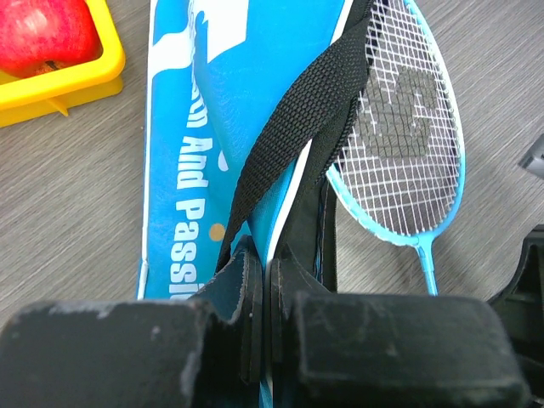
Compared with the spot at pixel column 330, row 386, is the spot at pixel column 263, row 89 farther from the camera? Yes.
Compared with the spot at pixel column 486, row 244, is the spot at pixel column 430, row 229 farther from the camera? No.
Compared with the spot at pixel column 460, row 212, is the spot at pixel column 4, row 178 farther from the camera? No.
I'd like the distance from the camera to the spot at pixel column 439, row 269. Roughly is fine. Around 31 centimetres.
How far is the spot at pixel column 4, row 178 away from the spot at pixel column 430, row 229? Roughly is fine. Looks like 35 centimetres.
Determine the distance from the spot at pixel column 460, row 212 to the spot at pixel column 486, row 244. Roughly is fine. They're about 4 centimetres apart.
